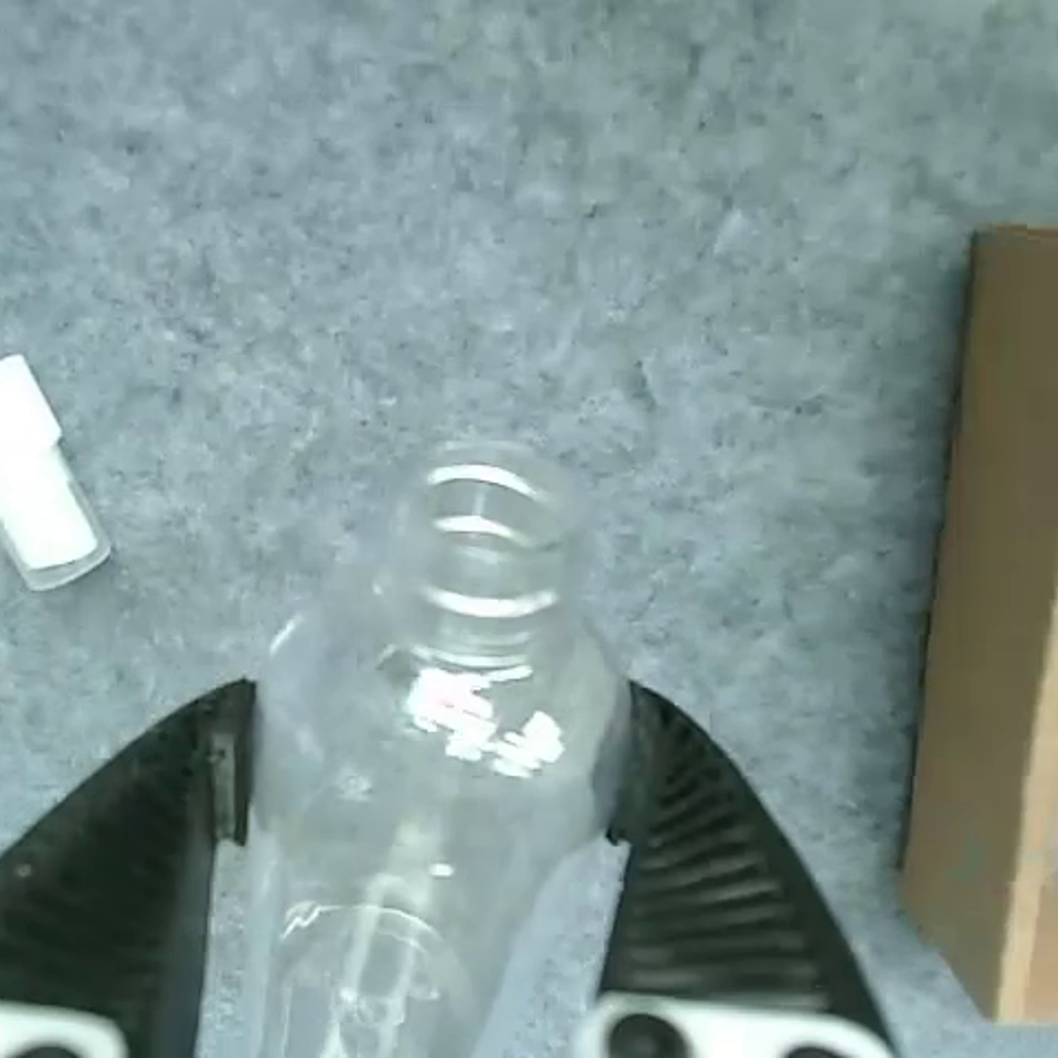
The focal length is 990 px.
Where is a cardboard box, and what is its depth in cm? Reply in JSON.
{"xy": [981, 880], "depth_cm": 19.5}
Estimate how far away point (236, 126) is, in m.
0.175
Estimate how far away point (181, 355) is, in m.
0.191
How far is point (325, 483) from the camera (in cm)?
20.0
